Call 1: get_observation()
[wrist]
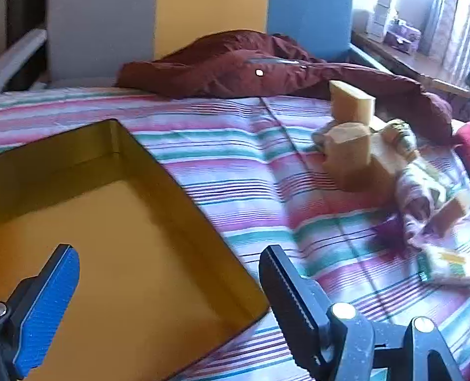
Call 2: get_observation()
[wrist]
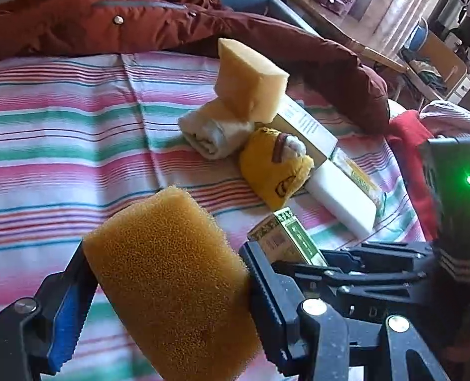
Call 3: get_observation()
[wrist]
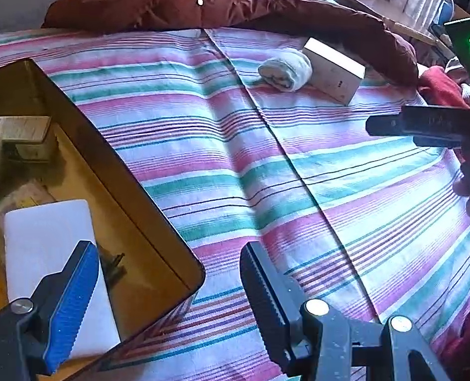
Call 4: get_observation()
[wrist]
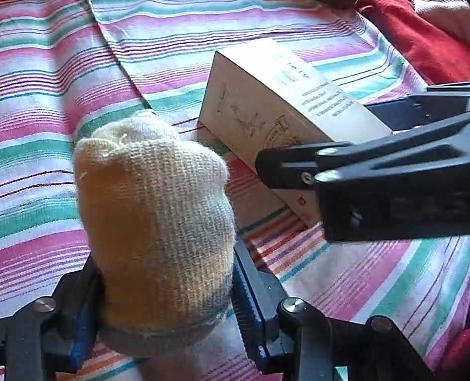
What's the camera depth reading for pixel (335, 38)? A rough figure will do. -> 35 cm.
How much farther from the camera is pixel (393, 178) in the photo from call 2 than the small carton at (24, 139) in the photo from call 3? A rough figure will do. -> 25 cm.
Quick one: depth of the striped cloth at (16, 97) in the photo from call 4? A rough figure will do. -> 16 cm.
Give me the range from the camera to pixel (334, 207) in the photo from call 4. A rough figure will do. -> 8 cm.
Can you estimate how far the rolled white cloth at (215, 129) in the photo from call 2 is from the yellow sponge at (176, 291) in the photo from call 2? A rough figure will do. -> 19 cm.
